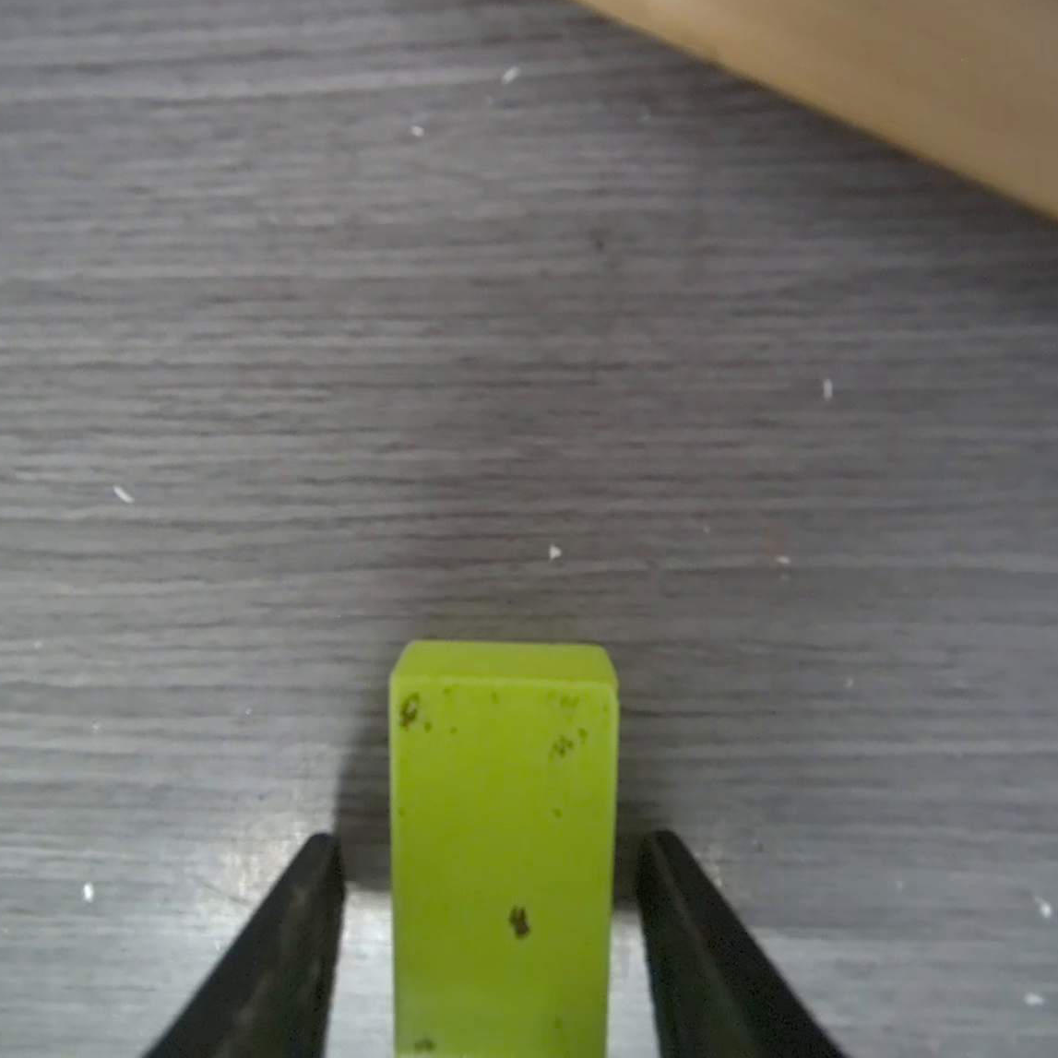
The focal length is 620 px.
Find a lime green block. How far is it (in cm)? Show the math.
Location: (505, 714)
Edges: (392, 849), (612, 849)
Span in pixels = 612 - 392 = 220 px
True span ≈ 2.7 cm
Depth = focal length * true span / span in pixels = 620 * 2.7 / 220 = 7.6 cm
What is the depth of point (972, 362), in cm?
8.1
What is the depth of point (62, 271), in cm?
8.6
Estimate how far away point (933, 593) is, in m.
0.085
